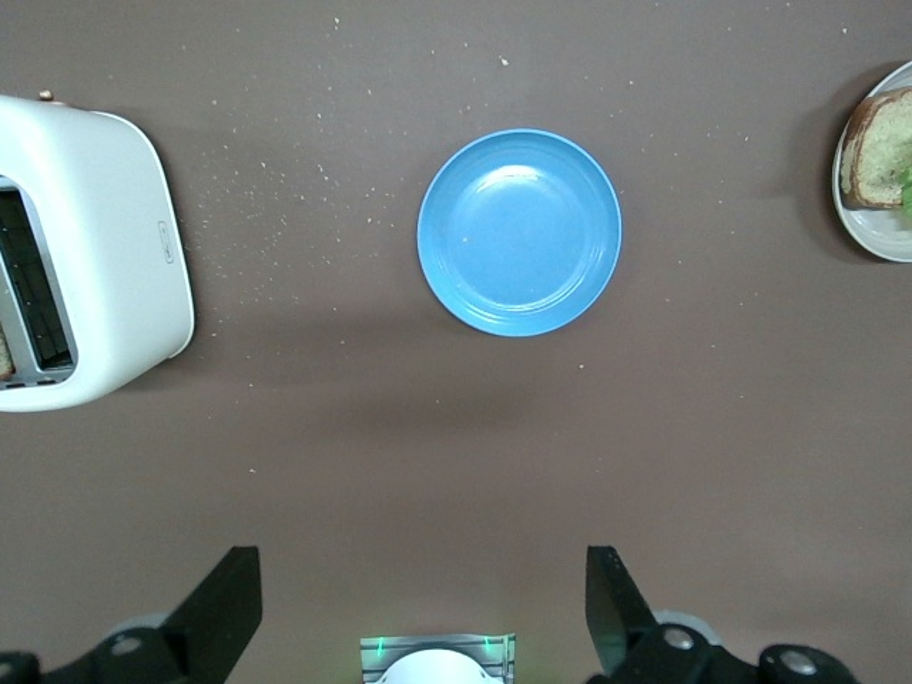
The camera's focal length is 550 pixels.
Which way should the gripper move sideways to bump into the toaster, left or right, from the camera's view?
left
Pushing it toward the image centre, which direction does the toaster go: right or left?
right
